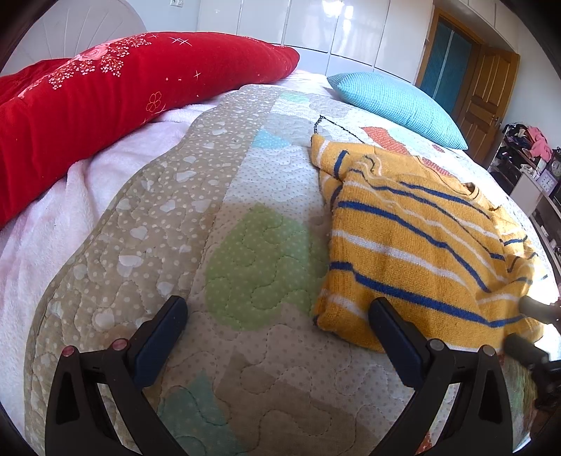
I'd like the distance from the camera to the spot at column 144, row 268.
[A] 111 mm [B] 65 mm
[A]
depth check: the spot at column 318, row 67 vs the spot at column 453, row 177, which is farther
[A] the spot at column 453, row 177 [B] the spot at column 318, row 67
[B]
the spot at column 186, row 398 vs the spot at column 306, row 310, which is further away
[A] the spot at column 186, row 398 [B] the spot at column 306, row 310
[B]
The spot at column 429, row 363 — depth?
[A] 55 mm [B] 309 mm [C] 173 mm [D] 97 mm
[A]
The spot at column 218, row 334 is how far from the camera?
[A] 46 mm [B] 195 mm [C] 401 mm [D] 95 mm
[D]
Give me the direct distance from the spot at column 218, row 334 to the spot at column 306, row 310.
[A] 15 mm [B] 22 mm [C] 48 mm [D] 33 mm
[C]
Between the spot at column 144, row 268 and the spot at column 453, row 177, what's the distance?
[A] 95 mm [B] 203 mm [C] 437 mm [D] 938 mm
[C]
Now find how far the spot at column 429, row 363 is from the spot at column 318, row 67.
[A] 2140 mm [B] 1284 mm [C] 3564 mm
[A]
